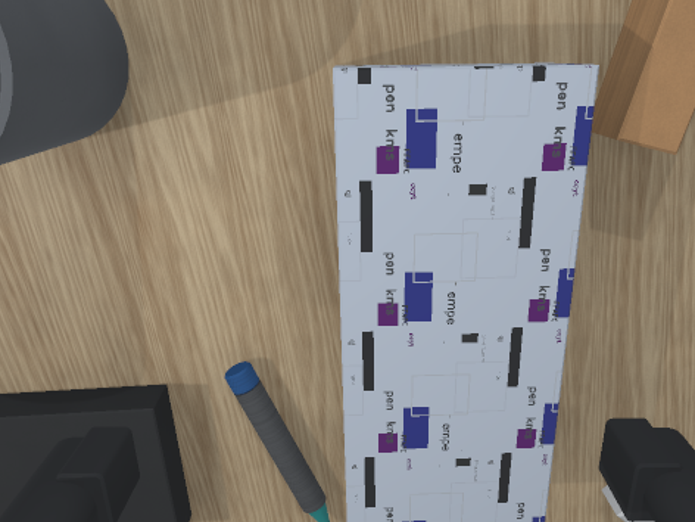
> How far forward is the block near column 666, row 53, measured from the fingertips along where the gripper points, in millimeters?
134 millimeters more.
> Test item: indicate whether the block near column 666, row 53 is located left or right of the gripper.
Should be right.
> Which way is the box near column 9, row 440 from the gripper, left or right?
It's left for the box near column 9, row 440.
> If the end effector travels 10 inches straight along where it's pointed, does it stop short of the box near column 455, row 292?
no
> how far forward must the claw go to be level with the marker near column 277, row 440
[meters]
0.148 meters from the fingertips.
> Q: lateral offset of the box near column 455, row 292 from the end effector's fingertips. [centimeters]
Roughly 3.3 centimeters right.
